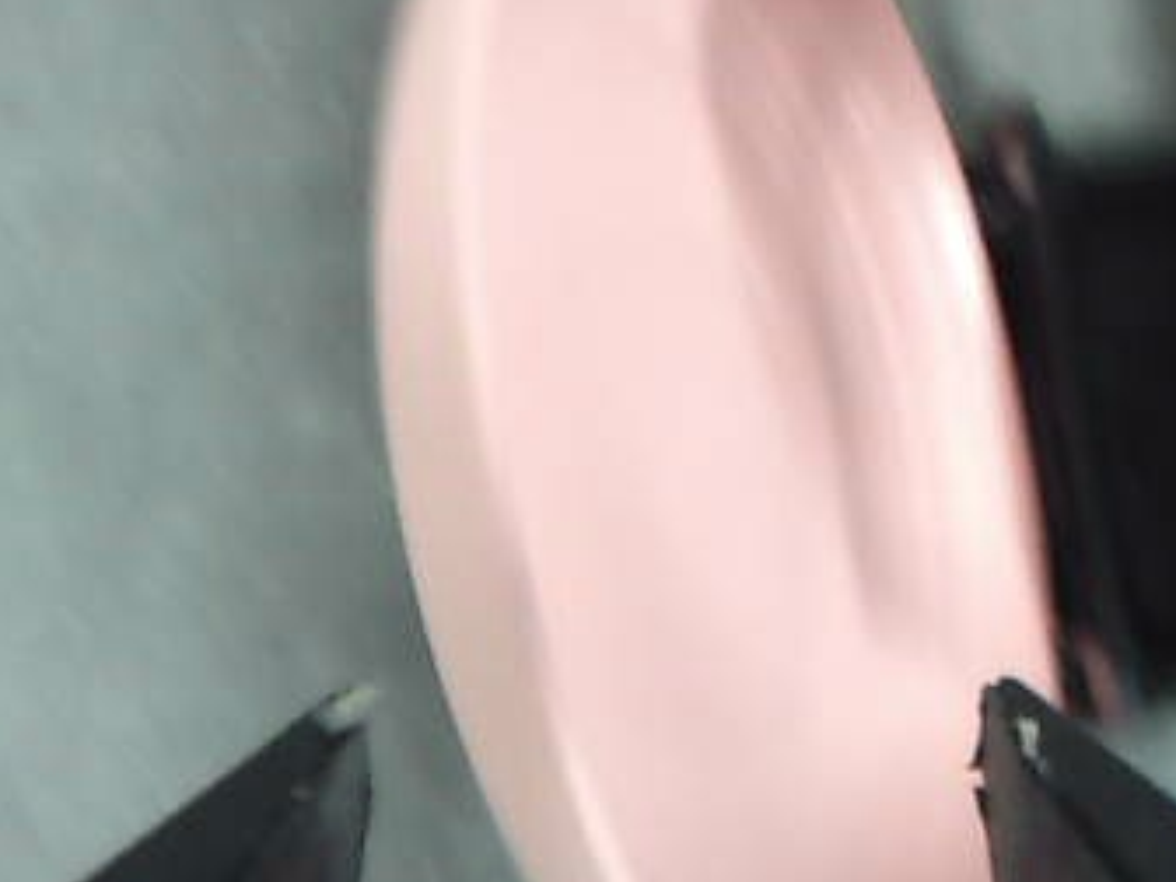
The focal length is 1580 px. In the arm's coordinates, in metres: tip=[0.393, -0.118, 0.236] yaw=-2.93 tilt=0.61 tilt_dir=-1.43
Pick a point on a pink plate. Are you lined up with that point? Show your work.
Pink plate: at (691, 568)
Going straight down, the gripper lands at: (638, 755)
Gap right in the picture ≈ 0.006 m
Gap up in the picture ≈ 0.027 m
Picture right, in the arm's axes = (cos(yaw), sin(yaw)) = (cos(-2.93), sin(-2.93)) = (-0.978, -0.210)
Picture up, in the arm's axes = (-sin(yaw), cos(yaw)) = (0.210, -0.978)
Move = gap right × picture right + gap up × picture up = 0.006 × (-0.978, -0.210) + 0.027 × (0.210, -0.978) = (0.000, -0.028) m
New position = tip + move = (0.393, -0.118) + (0.000, -0.028) = (0.393, -0.146) m
Distance to move = √(0.000² + (-0.028)²) = 0.028 m
Lined up (within 0.02 m)? 0.028 ≥ 0.02, so no
